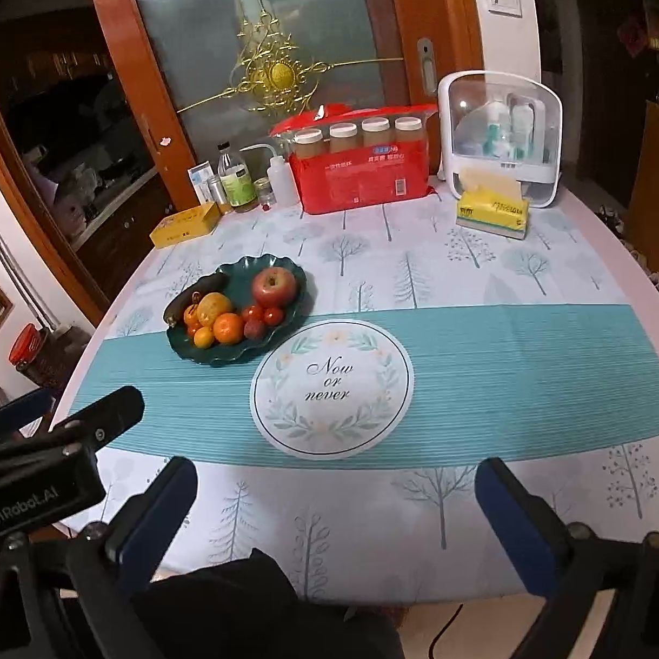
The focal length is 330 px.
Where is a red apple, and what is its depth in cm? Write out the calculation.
Position in the image: (273, 289)
Endpoints: (251, 287), (296, 287)
Apparent size = 296 - 251 = 45 px
Real size ≈ 6.6 cm
Depth = focal length · real size / apparent size = 330 · 6.6 / 45 = 48.4 cm
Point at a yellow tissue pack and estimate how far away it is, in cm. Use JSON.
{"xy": [483, 208], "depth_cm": 51.0}
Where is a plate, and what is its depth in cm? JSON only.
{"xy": [240, 272], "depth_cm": 56.8}
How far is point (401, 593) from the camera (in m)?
0.246
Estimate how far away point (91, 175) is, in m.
1.222
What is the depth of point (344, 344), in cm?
43.8
